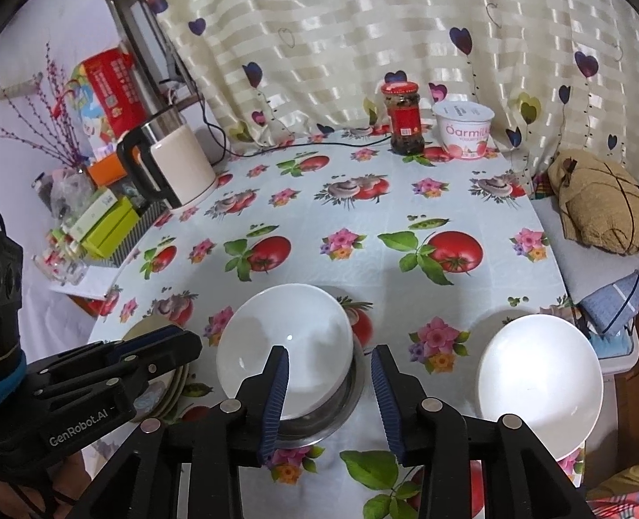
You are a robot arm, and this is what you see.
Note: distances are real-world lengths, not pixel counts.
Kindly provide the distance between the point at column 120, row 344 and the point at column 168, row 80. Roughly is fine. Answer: 812 mm
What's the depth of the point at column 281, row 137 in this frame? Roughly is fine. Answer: 657 mm
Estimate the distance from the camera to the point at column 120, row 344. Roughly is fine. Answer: 135 mm
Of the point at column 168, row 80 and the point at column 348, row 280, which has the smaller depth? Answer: the point at column 348, row 280
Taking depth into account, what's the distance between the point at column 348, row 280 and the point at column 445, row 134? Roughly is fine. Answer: 325 mm
